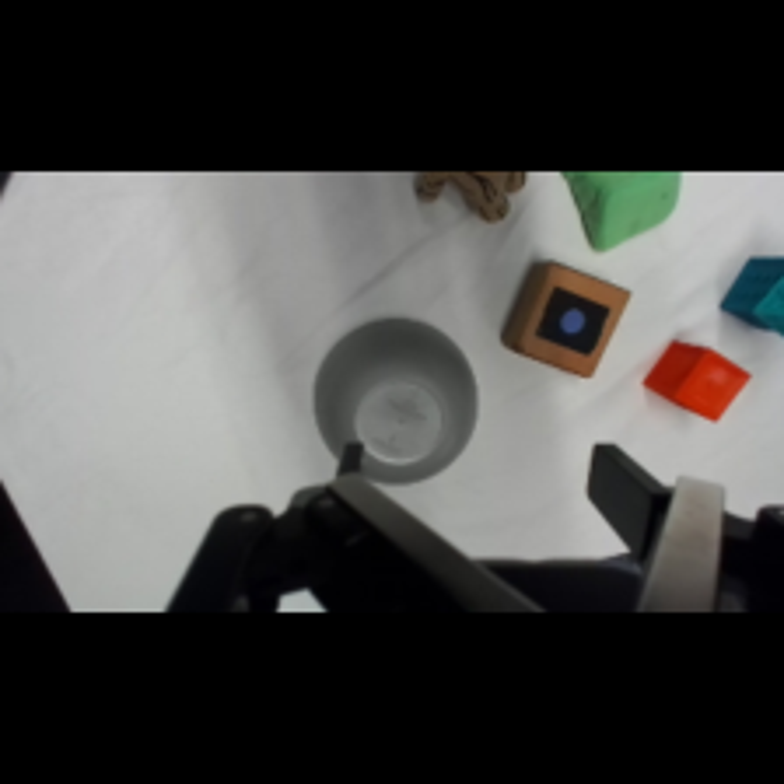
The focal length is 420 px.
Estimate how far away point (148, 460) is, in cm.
45.9
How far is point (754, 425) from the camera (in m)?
0.491
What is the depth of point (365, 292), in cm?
42.6
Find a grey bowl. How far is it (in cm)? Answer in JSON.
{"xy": [397, 386], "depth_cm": 38.3}
